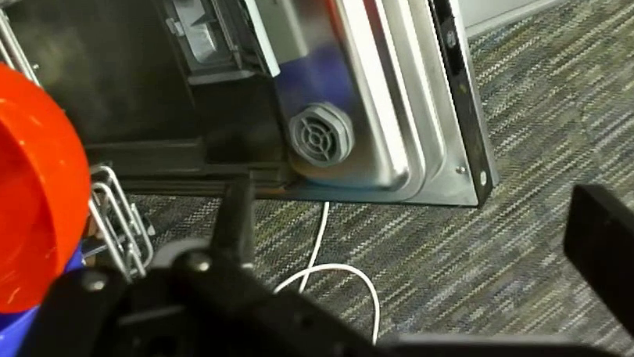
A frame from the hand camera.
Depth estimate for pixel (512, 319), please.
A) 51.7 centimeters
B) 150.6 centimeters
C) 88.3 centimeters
B
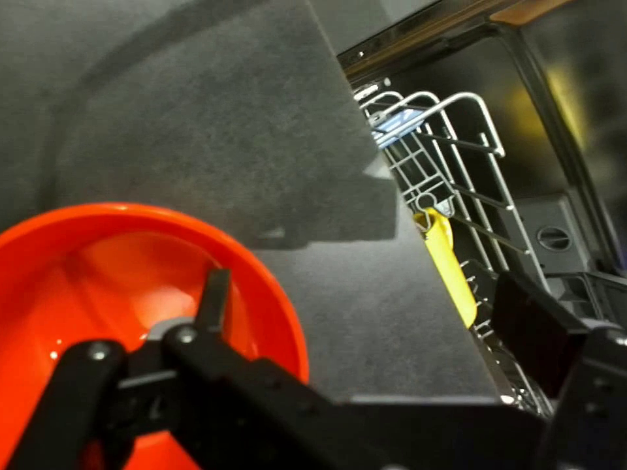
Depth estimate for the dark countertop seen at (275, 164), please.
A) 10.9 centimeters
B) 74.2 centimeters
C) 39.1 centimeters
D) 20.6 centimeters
D
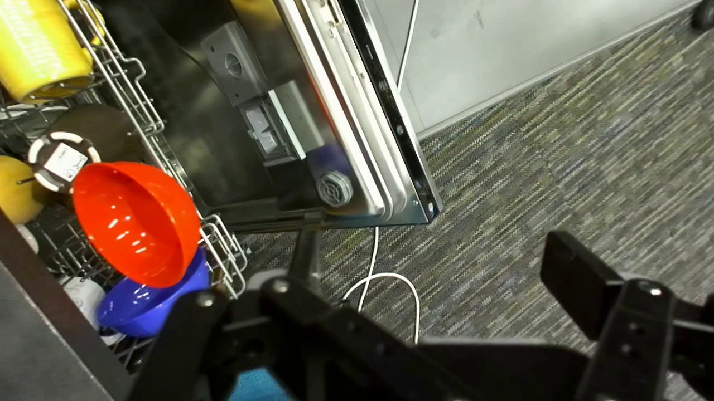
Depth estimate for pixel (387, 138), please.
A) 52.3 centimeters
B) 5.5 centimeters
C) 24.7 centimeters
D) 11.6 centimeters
A
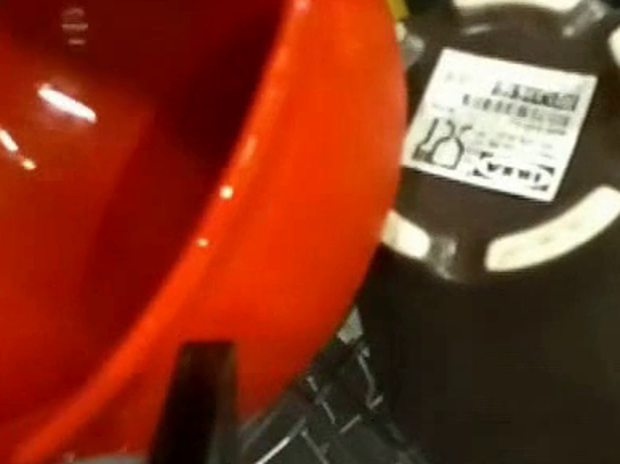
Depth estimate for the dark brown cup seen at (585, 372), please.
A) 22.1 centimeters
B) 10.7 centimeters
A
